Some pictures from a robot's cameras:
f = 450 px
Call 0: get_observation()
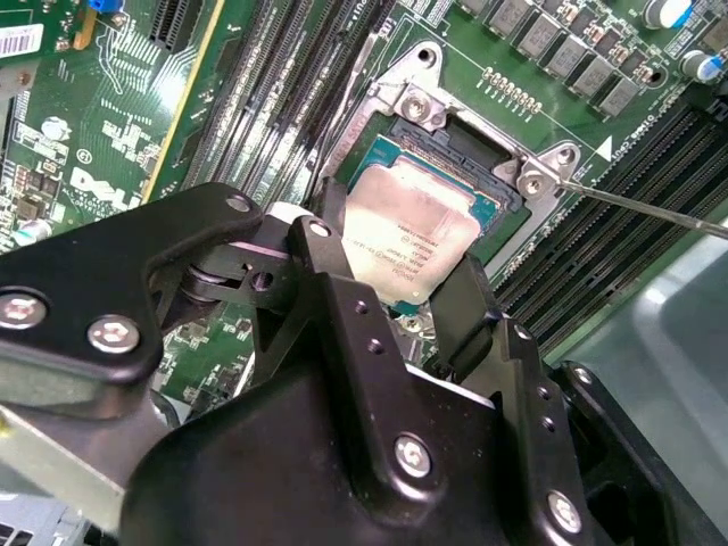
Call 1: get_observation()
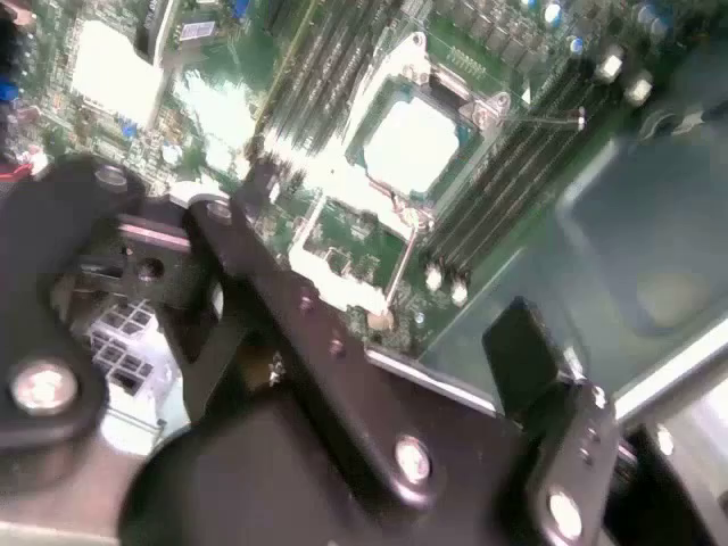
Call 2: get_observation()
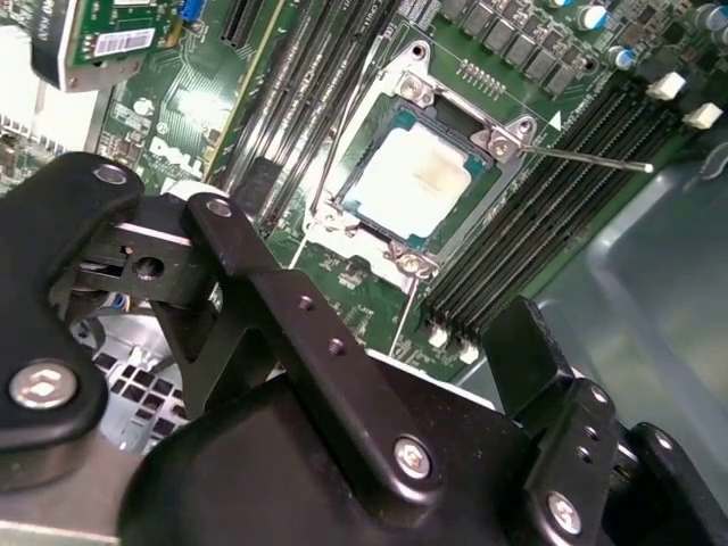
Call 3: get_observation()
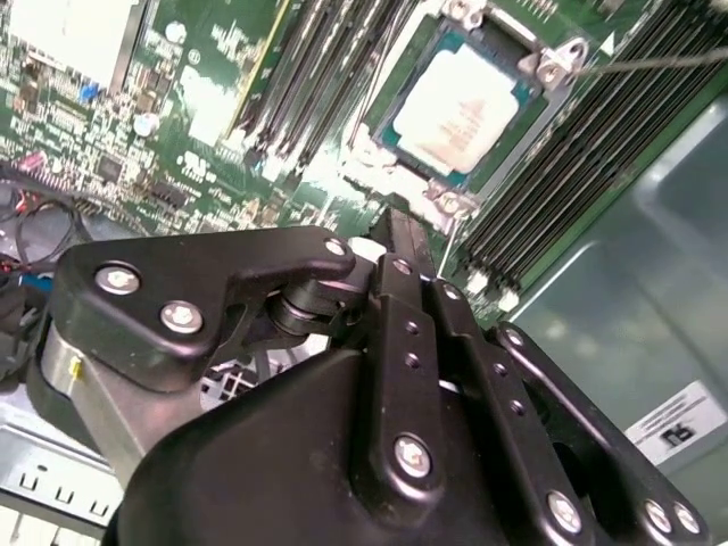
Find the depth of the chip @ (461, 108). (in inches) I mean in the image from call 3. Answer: roughly 7.6 inches
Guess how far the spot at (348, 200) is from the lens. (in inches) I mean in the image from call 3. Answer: roughly 9.0 inches
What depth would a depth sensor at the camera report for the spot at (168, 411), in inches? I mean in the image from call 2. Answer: roughly 11.2 inches
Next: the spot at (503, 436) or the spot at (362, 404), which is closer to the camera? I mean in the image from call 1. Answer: the spot at (362, 404)
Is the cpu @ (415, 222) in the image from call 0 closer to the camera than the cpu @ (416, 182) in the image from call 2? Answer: yes
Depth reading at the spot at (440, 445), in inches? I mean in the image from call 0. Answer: roughly 2.6 inches
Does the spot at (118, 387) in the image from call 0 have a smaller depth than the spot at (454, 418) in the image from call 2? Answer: yes
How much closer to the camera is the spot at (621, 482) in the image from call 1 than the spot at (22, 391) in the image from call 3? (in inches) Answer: 4.6 inches
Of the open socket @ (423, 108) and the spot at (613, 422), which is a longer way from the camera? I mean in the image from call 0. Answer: the open socket @ (423, 108)
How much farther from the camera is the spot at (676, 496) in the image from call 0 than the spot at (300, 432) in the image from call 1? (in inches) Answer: 0.8 inches
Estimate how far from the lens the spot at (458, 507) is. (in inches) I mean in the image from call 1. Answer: roughly 2.6 inches
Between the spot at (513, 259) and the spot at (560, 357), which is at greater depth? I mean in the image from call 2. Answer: the spot at (513, 259)
